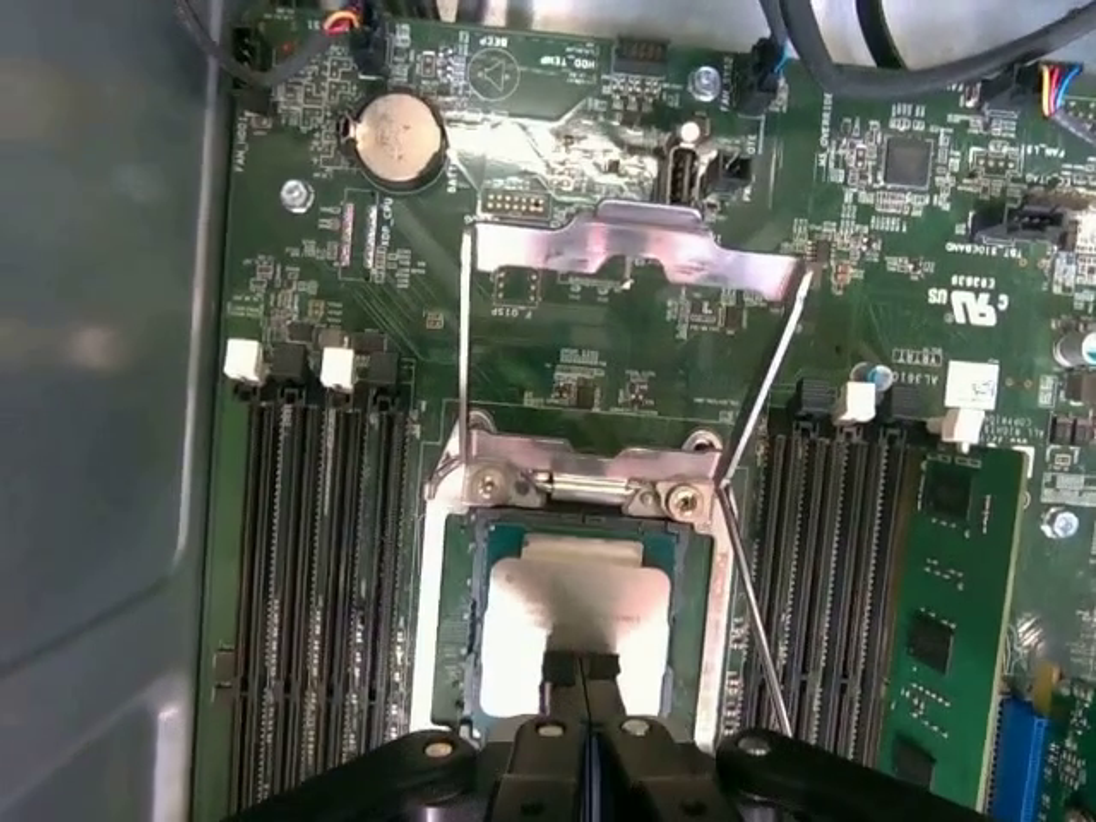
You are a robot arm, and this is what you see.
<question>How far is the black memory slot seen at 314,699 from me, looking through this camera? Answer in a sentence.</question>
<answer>The black memory slot seen at 314,699 sits 16.5 cm from the camera.</answer>
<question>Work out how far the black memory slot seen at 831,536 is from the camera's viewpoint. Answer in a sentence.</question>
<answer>Relative to the camera, the black memory slot seen at 831,536 sits at a depth of 16.5 cm.</answer>
